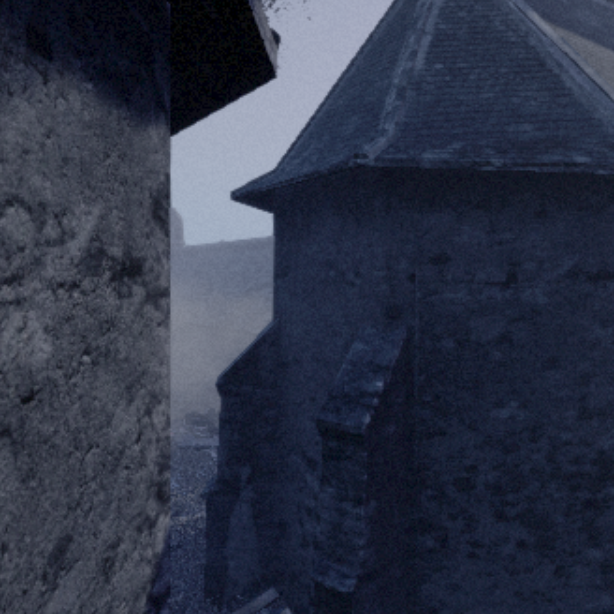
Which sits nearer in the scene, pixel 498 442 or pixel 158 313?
pixel 158 313

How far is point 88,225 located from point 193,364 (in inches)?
1544

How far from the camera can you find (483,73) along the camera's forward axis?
8.29 m

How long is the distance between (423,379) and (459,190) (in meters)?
2.51

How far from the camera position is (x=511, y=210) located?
7.69 metres

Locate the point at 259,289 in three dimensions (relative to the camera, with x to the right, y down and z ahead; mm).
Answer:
(-3060, -1203, 38002)

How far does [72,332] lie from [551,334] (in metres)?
6.72

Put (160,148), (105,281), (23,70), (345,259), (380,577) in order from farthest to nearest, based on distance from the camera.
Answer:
1. (345,259)
2. (380,577)
3. (160,148)
4. (105,281)
5. (23,70)

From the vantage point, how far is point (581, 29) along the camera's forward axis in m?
9.78

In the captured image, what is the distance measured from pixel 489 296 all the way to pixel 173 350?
38307 mm

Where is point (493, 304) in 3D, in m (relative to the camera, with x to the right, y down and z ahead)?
(2.40, -0.05, 7.78)

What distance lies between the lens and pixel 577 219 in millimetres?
7604

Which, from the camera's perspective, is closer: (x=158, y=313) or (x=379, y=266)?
(x=158, y=313)

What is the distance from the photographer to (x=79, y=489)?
242 centimetres

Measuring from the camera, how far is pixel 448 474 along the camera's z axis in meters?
7.95

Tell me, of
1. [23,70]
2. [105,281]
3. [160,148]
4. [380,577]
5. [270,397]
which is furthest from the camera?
[270,397]

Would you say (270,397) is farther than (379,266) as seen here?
Yes

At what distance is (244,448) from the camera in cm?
1016

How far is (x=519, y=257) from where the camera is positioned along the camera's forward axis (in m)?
7.71

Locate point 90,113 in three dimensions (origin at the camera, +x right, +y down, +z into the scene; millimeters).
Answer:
(-901, -810, 2443)

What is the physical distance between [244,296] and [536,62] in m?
31.3

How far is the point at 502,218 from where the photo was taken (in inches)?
304

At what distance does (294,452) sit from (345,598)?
3.12 metres
